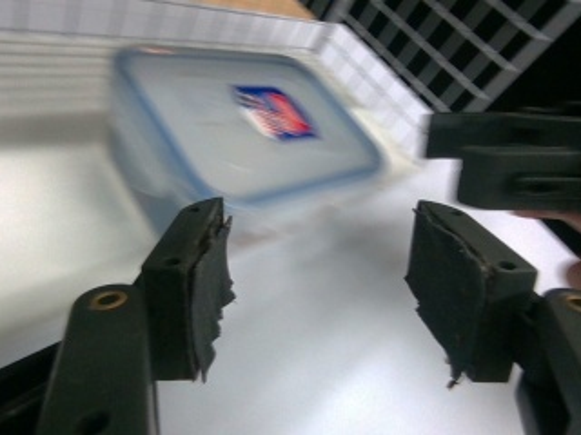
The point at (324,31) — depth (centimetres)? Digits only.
37.1

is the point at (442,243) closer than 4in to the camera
yes

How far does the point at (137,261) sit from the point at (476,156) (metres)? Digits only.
0.141

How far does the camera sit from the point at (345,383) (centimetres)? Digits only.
19.3

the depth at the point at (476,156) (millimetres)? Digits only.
149

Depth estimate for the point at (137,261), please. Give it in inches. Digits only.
6.4

